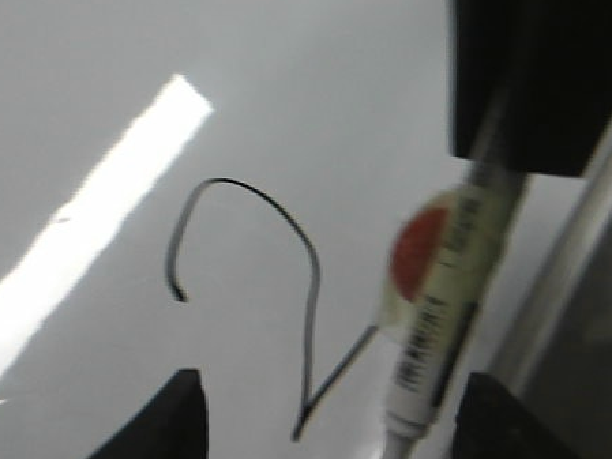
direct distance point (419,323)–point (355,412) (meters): 0.128
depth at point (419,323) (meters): 0.161
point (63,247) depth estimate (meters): 0.303
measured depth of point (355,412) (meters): 0.278
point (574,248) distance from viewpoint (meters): 0.312
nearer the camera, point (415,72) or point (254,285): point (254,285)
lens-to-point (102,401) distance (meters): 0.275
